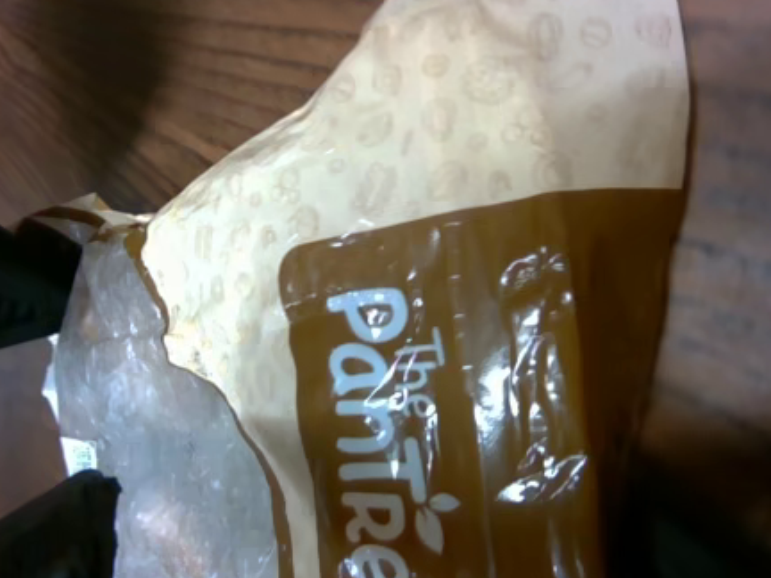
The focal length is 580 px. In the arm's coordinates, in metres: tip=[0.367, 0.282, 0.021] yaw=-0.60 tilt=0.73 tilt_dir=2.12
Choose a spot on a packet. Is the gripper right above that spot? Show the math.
Packet: at (409, 261)
Spot straight below the gripper: (470, 447)
Error right in the image ≈ 0.006 m, ignoring height (the point only appears left of the landing spot because of the viewpoint)
Error up in the image ≈ 0.041 m
Image right, in the arm's axes = (cos(yaw), sin(yaw)) = (cos(-0.60), sin(-0.60)) = (0.825, -0.565)
Image up, in the arm's axes = (-sin(yaw), cos(yaw)) = (0.565, 0.825)
Move = error right × image right + error up × image up = 0.006 × (0.825, -0.565) + 0.041 × (0.565, 0.825) = (0.028, 0.030) m
Goal = tip + move = (0.367, 0.282) + (0.028, 0.030) = (0.395, 0.312) m
Length of the move = √(0.028² + 0.030²) = 0.041 m
Lined up (within 0.02 m)? 0.041 ≥ 0.02, so no
